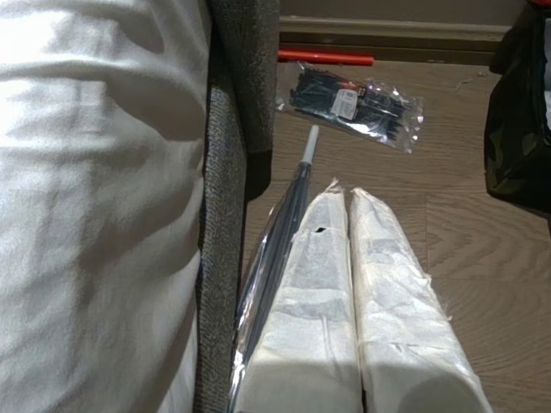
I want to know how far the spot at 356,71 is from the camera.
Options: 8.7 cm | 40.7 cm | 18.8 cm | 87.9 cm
87.9 cm
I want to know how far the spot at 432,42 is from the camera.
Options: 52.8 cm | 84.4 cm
84.4 cm
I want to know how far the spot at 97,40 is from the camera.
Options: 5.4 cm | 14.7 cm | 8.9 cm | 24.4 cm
24.4 cm
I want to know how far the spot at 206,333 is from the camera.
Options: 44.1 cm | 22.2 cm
44.1 cm
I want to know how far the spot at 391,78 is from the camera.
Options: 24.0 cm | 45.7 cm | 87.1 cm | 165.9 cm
87.1 cm
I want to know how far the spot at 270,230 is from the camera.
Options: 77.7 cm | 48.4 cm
77.7 cm
